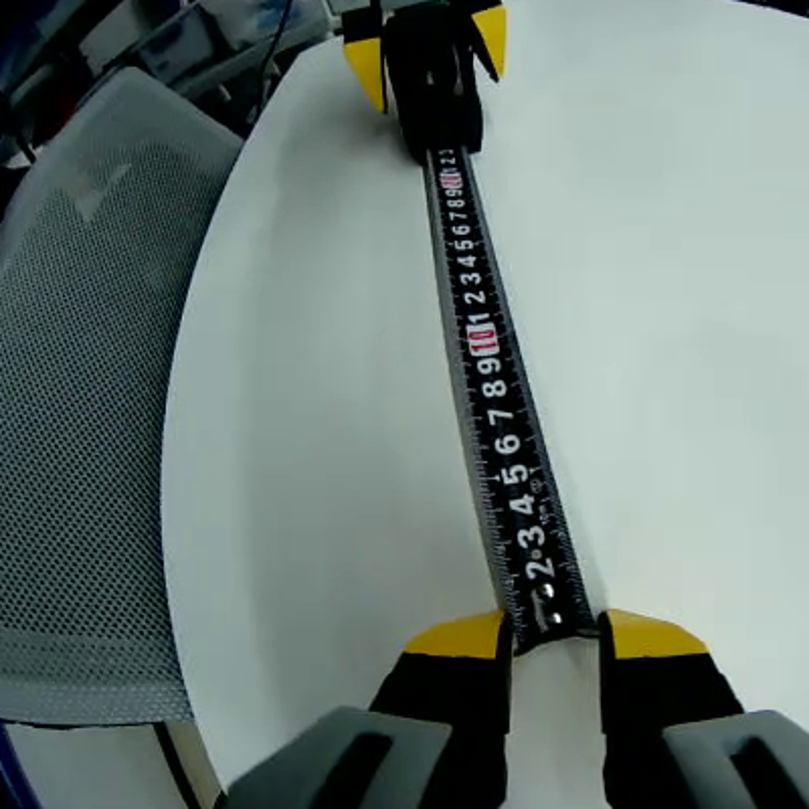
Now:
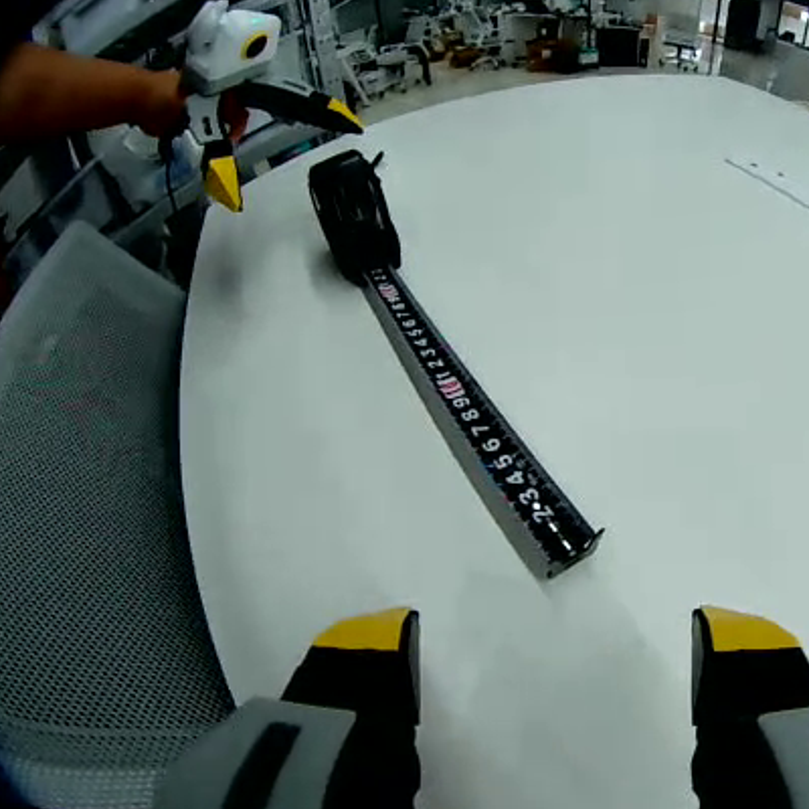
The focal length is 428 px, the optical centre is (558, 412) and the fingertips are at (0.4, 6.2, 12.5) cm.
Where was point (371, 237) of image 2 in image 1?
[445, 107]
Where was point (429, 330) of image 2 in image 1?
[483, 247]
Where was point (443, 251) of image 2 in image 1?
[538, 141]
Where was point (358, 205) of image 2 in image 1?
[432, 67]
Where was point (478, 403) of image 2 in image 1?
[510, 374]
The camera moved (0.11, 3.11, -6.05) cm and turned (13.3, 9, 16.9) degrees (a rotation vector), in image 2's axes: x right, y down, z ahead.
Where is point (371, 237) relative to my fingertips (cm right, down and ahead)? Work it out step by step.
Same point in image 1: (445, 107)
Lens distortion: too large to triangulate
Depth by eye ≈ 25.4 cm
Right of the camera ≈ -12.7 cm
Down from the camera ≈ -11.9 cm
From the fingertips = (right, down, depth) − fingertips = (-12.7, -11.9, 25.4) − (0.4, 6.2, 12.5) = (-13.1, -18.1, 12.9) cm
Would closing now pinch that exact spot? no
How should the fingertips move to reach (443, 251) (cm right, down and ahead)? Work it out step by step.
Same point in image 1: (538, 141)
Lens distortion: too large to triangulate
Depth by eye ≈ 29.4 cm
Right of the camera ≈ -8.5 cm
Down from the camera ≈ -11.9 cm
From the fingertips = (right, down, depth) − fingertips = (-8.5, -11.9, 29.4) − (0.4, 6.2, 12.5) = (-8.9, -18.1, 16.9) cm
Would closing now pinch that exact spot? no
